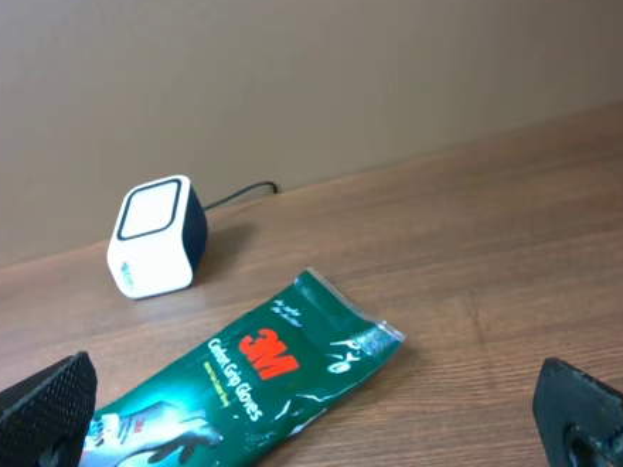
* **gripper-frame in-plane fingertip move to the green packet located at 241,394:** Left 5.0cm, then down 17.0cm.
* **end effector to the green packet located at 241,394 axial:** 15.8cm.
